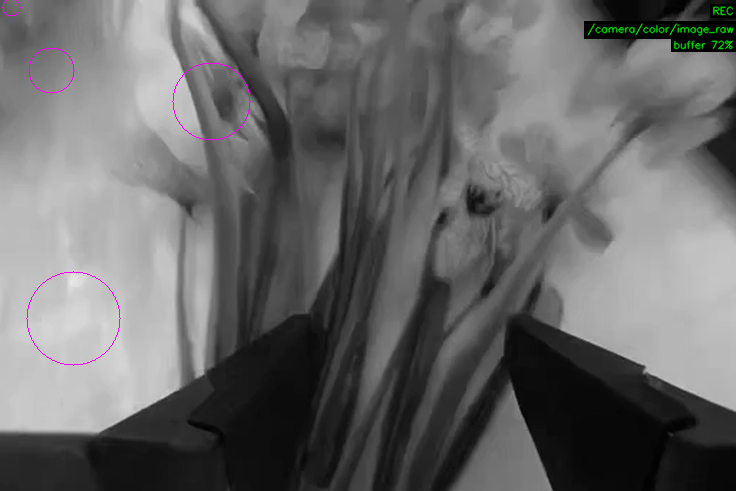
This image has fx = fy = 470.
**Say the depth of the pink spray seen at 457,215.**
4.4 inches

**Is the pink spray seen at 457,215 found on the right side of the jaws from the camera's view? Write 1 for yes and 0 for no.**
1

